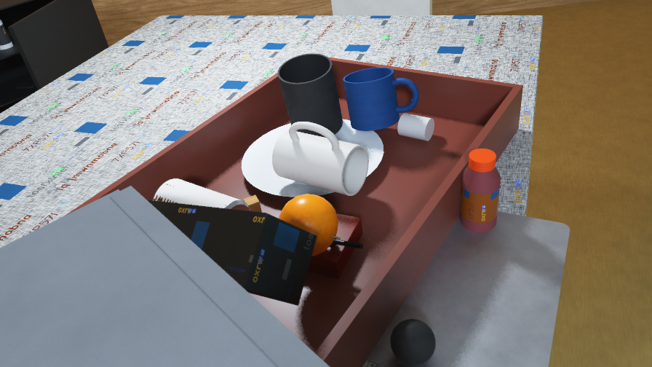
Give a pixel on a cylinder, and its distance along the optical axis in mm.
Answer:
(415, 127), 808 mm

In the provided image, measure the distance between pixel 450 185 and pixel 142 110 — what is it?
685mm

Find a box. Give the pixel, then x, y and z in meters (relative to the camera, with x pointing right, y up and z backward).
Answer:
(248, 247), at (-0.068, -0.056, -0.459)

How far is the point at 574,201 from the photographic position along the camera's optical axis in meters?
1.756

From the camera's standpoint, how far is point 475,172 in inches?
23.85

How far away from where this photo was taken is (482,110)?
2.727 feet

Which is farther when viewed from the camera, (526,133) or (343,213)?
(526,133)

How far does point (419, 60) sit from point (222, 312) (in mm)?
940

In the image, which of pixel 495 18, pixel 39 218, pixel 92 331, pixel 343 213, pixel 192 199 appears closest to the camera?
pixel 92 331

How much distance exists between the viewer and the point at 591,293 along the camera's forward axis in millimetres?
1443

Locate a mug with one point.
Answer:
(375, 98)

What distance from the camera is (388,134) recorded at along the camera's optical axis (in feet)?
2.800

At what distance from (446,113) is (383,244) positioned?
32.2 cm

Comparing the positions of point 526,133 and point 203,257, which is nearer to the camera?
point 203,257

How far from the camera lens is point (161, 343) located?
21.5 centimetres

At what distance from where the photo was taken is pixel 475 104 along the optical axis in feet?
2.730

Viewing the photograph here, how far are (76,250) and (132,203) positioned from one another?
0.133 ft

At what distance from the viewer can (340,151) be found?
0.674m

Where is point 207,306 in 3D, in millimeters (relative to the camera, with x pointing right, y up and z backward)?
(-51, -53, -229)

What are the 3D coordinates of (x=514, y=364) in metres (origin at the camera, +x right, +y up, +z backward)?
(0.178, -0.170, -0.495)
